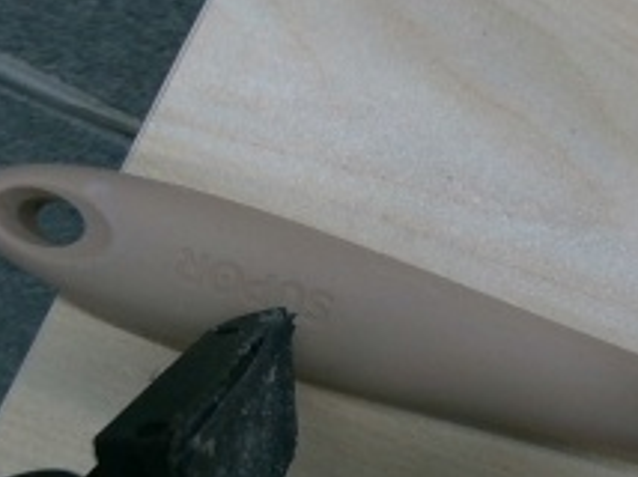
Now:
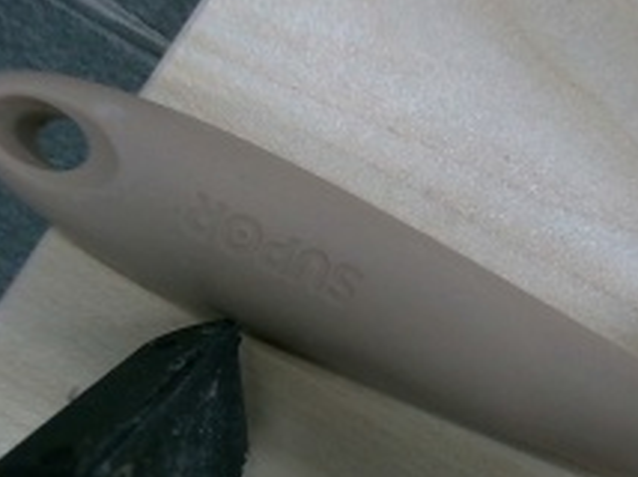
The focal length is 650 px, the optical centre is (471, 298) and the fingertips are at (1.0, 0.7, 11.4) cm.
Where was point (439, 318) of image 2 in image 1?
[410, 323]
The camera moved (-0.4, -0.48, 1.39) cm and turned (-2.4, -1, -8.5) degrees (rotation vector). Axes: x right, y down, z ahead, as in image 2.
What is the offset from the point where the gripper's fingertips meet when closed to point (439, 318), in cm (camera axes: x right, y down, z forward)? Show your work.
Match in image 1: (410, 323)
Lens distortion: small
Corrected for the turn = (410, 323) rotated by (2.4, 1, 8.5) degrees = (420, 287)
Disparity in y = 287 - 318 = -31 px
Pixels from centre = 287 - 298 = -11 px
Depth = (focal length * move down - pixels from centre * move ahead) / disparity = (650 * (-0.48) - (-11) * 1.39) / (-31) = (-312 - (-15.29)) / (-31) = -296.71 / (-31) = 9.6 cm
Right of the camera = (x - centre x) * depth / focal length = (439 - 471) * 9.6 / 650 = -0.5 cm
Down from the camera = (y - centre y) * depth / focal length = (318 - 298) * 9.6 / 650 = 0.3 cm
Offset = (right, down, depth) - fingertips = (-0.5, 0.3, 9.6) - (1.0, 0.7, 11.4) = (-1.5, -0.4, -1.8) cm
Is that point where the fingertips would close? yes
